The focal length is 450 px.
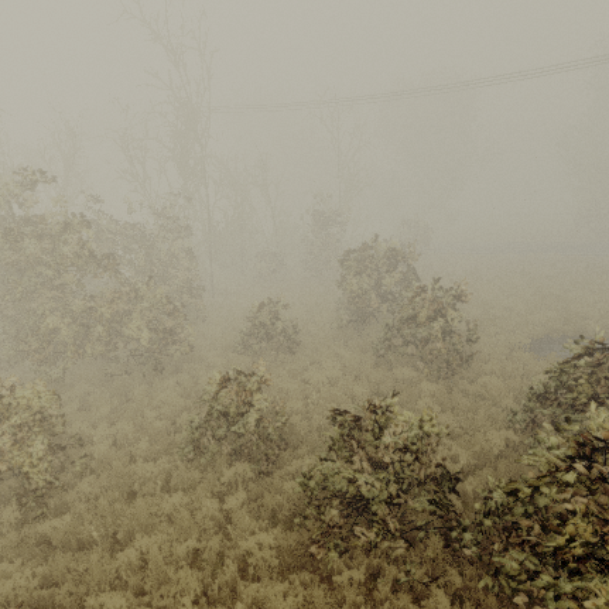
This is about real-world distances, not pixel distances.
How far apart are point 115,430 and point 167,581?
4860mm

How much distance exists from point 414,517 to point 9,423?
742 cm

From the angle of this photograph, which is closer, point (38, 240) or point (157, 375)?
point (38, 240)

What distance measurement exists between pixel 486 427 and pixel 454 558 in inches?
144

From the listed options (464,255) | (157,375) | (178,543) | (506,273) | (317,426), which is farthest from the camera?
(464,255)

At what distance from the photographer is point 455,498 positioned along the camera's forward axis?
25.9 ft

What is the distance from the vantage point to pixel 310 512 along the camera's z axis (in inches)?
282

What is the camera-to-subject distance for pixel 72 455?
31.1 ft

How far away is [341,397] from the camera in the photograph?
1163cm

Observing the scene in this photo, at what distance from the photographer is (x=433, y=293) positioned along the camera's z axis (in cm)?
1375

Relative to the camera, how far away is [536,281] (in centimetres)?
2478

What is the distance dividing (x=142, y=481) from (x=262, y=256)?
1989cm

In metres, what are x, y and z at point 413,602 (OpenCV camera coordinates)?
(1.52, 4.20, 6.23)

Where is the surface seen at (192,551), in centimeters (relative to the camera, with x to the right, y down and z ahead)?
(-181, 401, 705)

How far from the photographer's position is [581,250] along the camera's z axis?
111ft

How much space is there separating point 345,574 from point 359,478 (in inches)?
58.7

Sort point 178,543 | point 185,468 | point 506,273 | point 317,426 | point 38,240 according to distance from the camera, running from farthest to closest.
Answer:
point 506,273 > point 38,240 > point 317,426 > point 185,468 > point 178,543

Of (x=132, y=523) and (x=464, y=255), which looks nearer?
(x=132, y=523)

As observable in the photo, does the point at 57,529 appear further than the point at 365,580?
Yes
